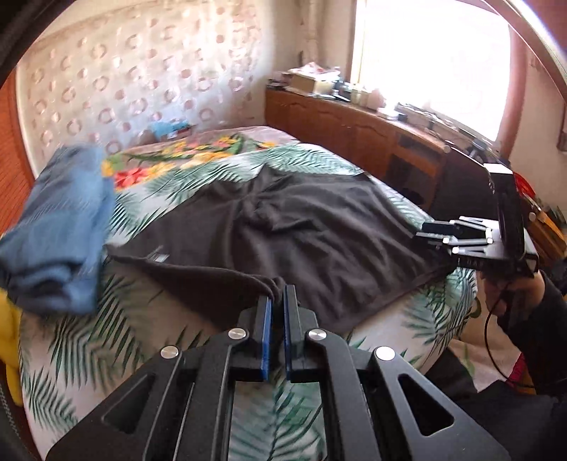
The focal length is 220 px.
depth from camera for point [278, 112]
187 cm
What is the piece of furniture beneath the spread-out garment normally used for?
Sleeping or resting on.
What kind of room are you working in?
You are in a bedroom, over a bed with a patterned sheet.
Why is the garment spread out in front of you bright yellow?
It isn't; it's dark grey.
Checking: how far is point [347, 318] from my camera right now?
19 cm
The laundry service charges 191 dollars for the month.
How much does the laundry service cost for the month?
The laundry service costs 191 dollars for the month.
